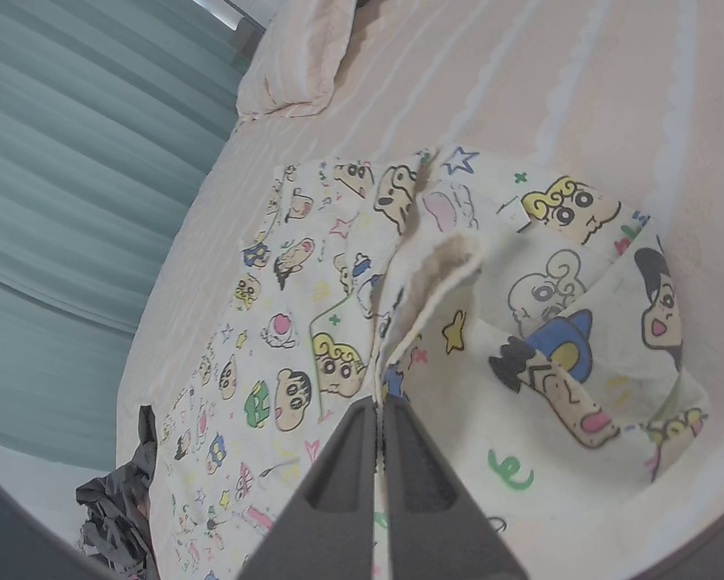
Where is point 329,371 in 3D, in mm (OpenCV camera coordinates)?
(-23, 58, 202)

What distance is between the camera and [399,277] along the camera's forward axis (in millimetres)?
192

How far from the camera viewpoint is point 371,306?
19.8cm

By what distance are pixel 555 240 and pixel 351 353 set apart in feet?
0.485

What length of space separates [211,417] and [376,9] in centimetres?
74.9

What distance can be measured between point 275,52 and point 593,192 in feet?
1.903

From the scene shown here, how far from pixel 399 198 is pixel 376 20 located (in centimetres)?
47.7

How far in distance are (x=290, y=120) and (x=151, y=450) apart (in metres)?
0.736

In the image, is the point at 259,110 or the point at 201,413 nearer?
the point at 201,413

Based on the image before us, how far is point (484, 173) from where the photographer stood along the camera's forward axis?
15.2 centimetres

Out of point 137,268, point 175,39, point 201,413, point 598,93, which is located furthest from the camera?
point 137,268

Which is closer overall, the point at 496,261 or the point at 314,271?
the point at 496,261

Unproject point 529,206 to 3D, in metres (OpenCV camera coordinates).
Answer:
(0.090, -0.043, 0.135)

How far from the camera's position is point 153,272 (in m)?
1.393

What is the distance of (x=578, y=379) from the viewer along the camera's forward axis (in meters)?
0.096

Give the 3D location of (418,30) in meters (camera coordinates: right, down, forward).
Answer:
(0.076, -0.350, 0.290)

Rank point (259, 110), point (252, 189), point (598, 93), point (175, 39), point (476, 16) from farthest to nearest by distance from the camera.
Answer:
point (175, 39)
point (259, 110)
point (252, 189)
point (476, 16)
point (598, 93)

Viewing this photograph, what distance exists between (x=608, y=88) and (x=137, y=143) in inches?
66.34

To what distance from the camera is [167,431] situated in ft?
1.420

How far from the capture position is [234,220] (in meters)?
0.506

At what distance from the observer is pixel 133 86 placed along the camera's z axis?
93.4 centimetres

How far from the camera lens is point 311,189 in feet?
0.943

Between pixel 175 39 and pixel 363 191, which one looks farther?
pixel 175 39
